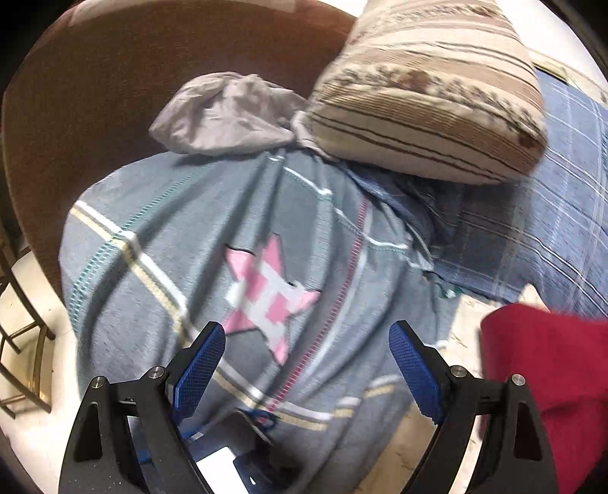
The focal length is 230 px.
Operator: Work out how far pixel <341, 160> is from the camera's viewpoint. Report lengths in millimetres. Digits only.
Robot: 332
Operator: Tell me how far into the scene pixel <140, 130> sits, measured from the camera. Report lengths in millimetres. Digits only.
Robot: 244
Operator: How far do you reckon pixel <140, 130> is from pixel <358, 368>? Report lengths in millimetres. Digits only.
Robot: 415
